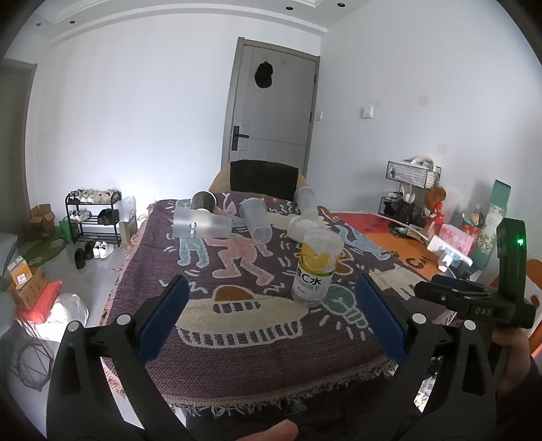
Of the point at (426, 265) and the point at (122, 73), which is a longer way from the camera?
the point at (122, 73)

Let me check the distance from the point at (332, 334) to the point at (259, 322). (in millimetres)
about 117 mm

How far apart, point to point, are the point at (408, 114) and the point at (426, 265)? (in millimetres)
about 894 mm

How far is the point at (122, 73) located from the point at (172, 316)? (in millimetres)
about 2293 mm

